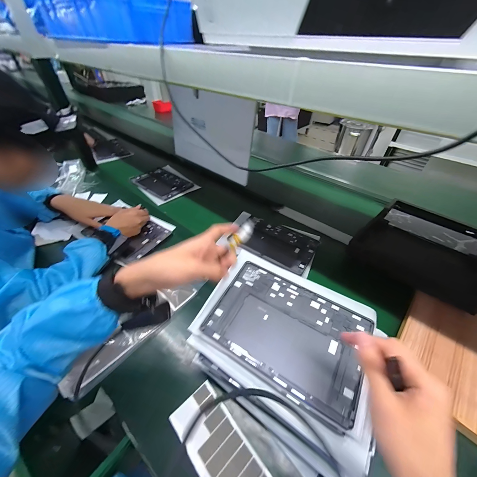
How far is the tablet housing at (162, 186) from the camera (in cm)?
93.3
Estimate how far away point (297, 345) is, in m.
0.369
